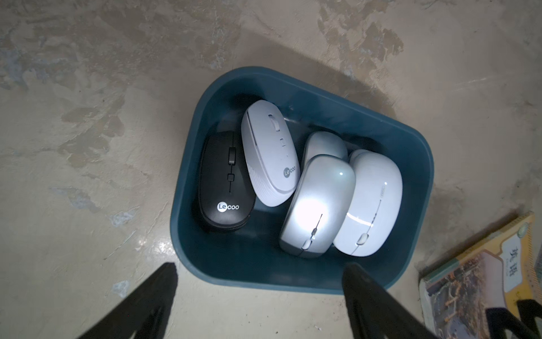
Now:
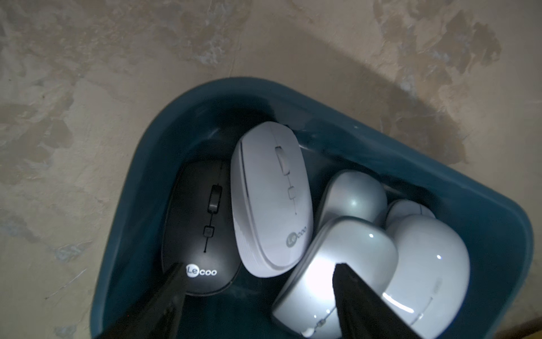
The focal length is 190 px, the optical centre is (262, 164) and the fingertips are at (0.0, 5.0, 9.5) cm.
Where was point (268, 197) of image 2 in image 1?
[268, 144]
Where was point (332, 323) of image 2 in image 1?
[321, 230]
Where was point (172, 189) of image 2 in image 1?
[201, 155]
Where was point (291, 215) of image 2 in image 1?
[284, 156]
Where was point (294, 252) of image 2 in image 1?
[290, 182]
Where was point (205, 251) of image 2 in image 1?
[230, 191]
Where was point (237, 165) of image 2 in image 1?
[246, 126]
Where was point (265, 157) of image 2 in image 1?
[263, 120]
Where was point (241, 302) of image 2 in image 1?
[255, 239]
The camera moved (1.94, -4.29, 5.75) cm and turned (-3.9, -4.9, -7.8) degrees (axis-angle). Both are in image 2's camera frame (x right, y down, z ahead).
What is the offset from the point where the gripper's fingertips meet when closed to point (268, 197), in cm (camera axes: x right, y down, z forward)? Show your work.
In image 1: (268, 144)
Lens distortion: small
With the camera's turn undone = (268, 144) rotated by (3.9, 4.9, 7.8) degrees = (288, 133)
Disparity in y = 133 - 197 = -64 px
Pixels from centre = 133 - 164 = -31 px
Depth = (focal length * move down - pixels from centre * move ahead) / disparity = (190 * (-4.29) - (-31) * 5.75) / (-64) = (-815.1 - (-178.25)) / (-64) = -636.85 / (-64) = 10.0 cm
Right of the camera = (x - centre x) * depth / focal length = (268 - 262) * 10.0 / 190 = 0.3 cm
Down from the camera = (y - centre y) * depth / focal length = (197 - 164) * 10.0 / 190 = 1.7 cm
From the fingertips = (right, down, depth) - fingertips = (0.3, 1.7, 10.0) - (0.0, 5.0, 9.5) = (0.3, -3.3, 0.5) cm
Between the fingers? no
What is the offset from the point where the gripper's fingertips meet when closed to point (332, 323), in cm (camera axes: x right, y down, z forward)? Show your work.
In image 1: (321, 230)
Lens distortion: small
With the camera's turn undone = (321, 230) rotated by (3.9, 4.9, 7.8) degrees = (329, 226)
Disparity in y = 226 - 323 = -97 px
Pixels from centre = 226 - 164 = 62 px
Depth = (focal length * move down - pixels from centre * move ahead) / disparity = (190 * (-4.29) - 62 * 5.75) / (-97) = (-815.1 - 356.5) / (-97) = -1171.6 / (-97) = 12.1 cm
Right of the camera: about 4.5 cm
Down from the camera: about 9.5 cm
From the fingertips = (right, down, depth) - fingertips = (4.5, 9.5, 12.1) - (0.0, 5.0, 9.5) = (4.5, 4.5, 2.6) cm
Between the fingers? no
